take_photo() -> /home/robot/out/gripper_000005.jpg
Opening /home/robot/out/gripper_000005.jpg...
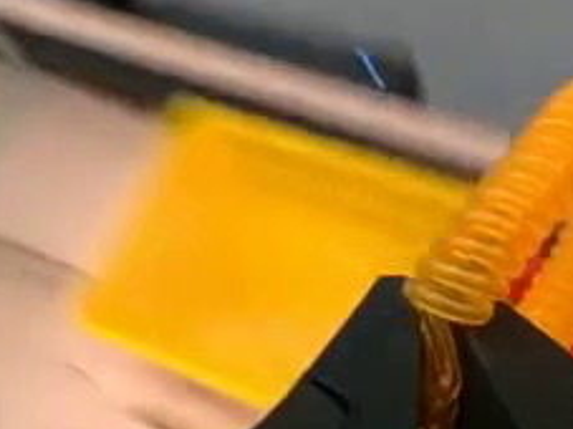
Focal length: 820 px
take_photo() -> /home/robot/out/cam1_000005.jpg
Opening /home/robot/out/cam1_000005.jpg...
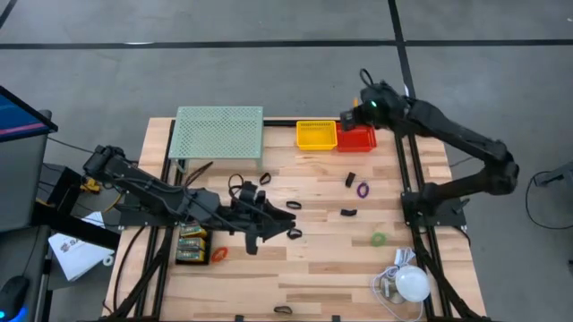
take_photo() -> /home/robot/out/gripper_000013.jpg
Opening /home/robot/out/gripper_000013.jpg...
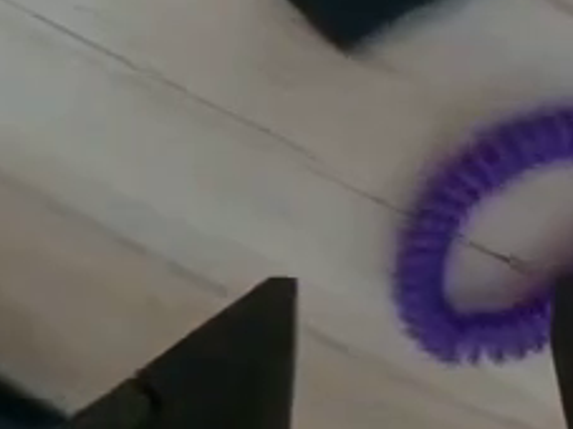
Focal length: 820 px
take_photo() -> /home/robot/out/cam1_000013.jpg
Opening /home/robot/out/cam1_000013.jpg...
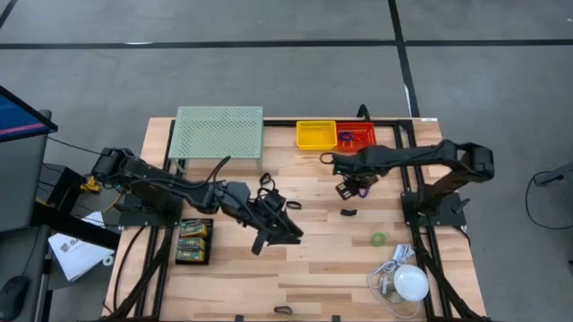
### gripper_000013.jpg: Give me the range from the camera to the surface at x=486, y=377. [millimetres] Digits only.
162

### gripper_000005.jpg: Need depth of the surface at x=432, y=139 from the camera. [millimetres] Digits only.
407

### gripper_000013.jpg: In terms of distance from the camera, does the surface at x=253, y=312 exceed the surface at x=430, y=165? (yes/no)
no

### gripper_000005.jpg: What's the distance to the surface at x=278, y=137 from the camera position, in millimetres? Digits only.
370

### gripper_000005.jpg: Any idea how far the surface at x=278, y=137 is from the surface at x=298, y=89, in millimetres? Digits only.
72

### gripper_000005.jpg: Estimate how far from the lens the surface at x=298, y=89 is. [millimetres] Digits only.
433

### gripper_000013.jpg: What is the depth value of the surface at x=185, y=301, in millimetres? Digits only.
158

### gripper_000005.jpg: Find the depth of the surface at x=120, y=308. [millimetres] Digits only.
375

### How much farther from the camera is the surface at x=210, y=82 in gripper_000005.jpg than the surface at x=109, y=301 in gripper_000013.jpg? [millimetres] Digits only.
283

